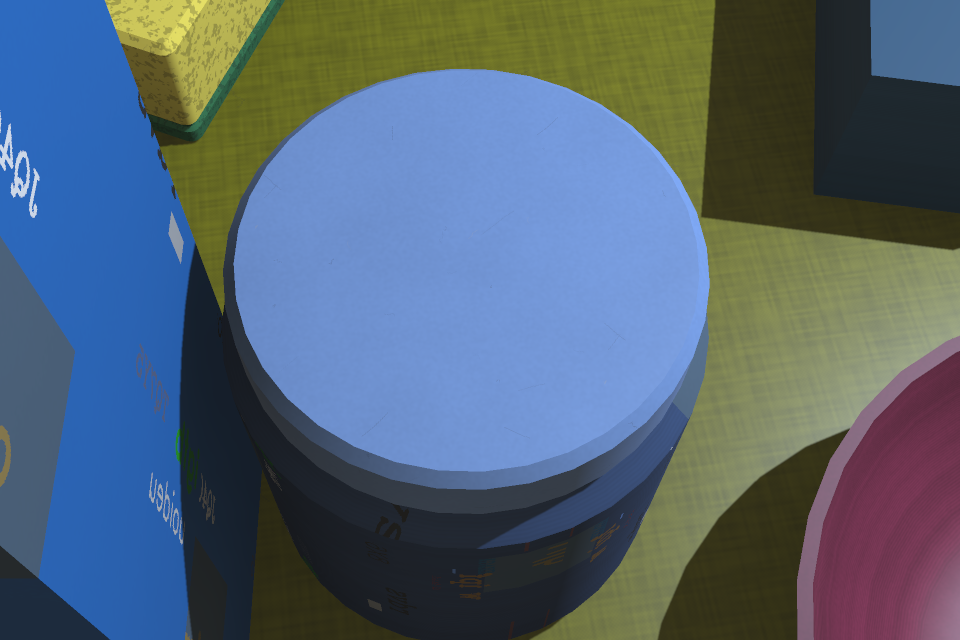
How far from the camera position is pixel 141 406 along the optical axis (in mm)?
162

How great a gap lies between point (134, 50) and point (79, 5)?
150 millimetres

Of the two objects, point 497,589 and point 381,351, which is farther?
point 497,589

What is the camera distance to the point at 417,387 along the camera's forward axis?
173 millimetres

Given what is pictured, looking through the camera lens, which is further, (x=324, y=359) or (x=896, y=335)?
(x=896, y=335)

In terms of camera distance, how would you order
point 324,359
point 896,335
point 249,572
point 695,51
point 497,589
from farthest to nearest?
point 695,51 → point 896,335 → point 249,572 → point 497,589 → point 324,359

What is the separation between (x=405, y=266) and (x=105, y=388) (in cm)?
5.4

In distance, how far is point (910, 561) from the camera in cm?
25.0

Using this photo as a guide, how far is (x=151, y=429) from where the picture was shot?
168mm

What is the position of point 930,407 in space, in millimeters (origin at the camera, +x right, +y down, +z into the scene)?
(95, 19, 247)

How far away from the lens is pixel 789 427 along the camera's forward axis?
274mm

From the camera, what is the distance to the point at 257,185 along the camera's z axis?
18.9cm

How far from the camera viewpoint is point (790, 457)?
27.0cm

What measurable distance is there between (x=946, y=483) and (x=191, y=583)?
0.162m

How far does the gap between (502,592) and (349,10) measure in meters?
0.187

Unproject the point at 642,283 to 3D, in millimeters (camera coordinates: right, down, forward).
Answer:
(25, -6, 182)

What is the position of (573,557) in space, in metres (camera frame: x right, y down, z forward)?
(0.016, 0.041, 0.203)

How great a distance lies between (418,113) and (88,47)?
0.068 metres

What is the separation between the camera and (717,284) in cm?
29.1

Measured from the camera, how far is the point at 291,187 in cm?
18.9

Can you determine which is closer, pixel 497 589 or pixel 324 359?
pixel 324 359

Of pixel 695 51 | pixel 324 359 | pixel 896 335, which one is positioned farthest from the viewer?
pixel 695 51

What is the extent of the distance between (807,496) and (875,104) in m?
0.092
